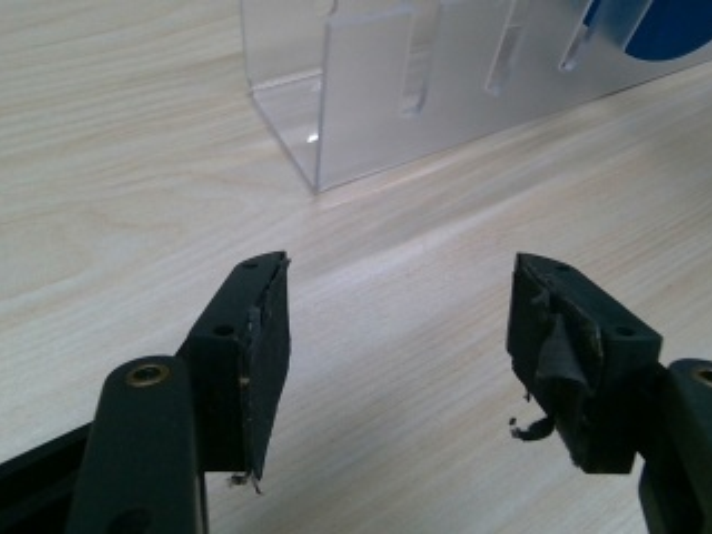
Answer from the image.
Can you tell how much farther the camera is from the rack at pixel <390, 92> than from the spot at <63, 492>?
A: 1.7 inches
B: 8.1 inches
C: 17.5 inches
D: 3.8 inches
D: 3.8 inches
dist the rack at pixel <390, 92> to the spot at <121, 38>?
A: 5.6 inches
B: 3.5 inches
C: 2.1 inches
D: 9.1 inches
A: 5.6 inches
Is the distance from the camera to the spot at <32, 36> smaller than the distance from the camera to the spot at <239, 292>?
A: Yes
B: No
B: No
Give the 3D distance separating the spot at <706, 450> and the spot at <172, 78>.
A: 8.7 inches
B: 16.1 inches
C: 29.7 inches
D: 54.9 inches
A: 8.7 inches
